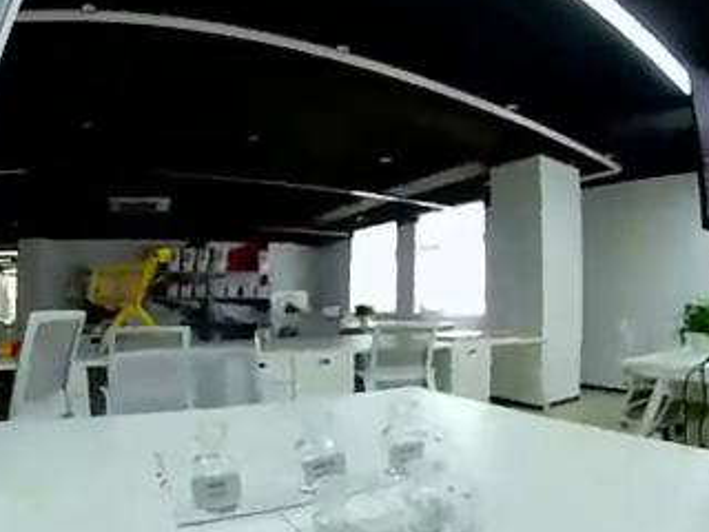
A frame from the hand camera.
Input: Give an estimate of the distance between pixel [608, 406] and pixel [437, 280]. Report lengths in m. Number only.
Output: 2.734
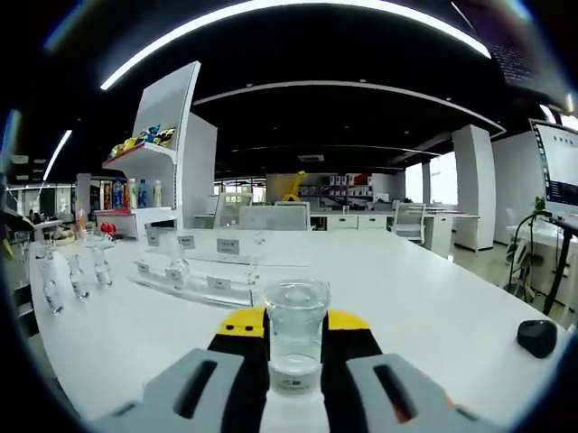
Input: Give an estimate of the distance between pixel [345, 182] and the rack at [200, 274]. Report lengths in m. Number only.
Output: 5.060
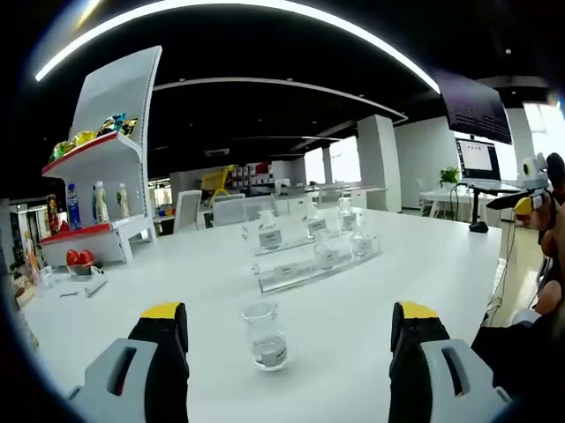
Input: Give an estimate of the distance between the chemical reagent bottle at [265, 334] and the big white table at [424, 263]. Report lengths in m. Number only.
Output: 0.407
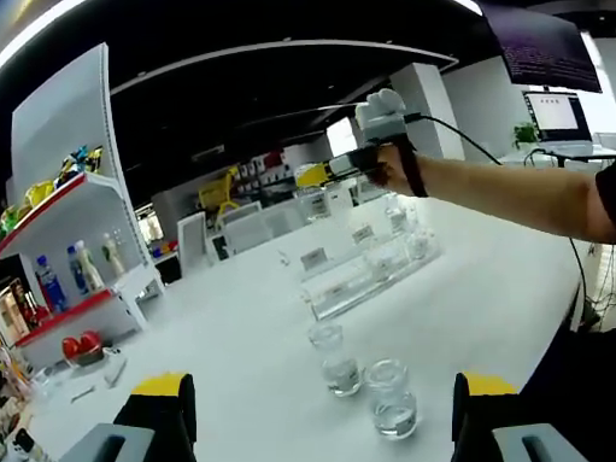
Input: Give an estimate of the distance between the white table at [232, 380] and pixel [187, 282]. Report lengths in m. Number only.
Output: 0.799
